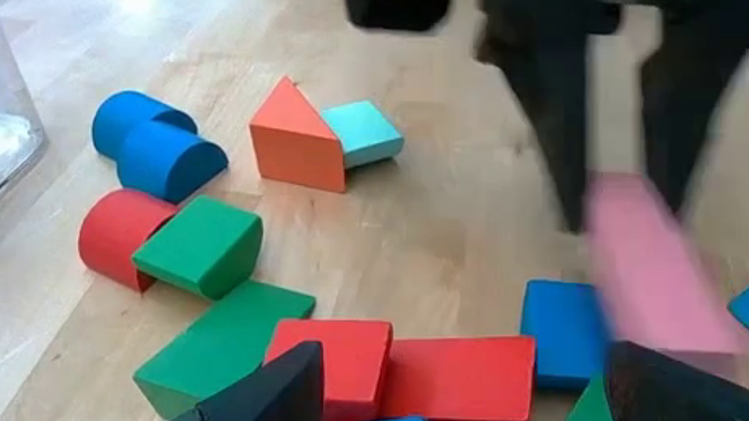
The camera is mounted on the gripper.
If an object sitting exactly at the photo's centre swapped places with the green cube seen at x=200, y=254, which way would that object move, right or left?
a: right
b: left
b
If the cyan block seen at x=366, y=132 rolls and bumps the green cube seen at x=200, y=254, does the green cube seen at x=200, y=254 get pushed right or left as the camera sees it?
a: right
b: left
b
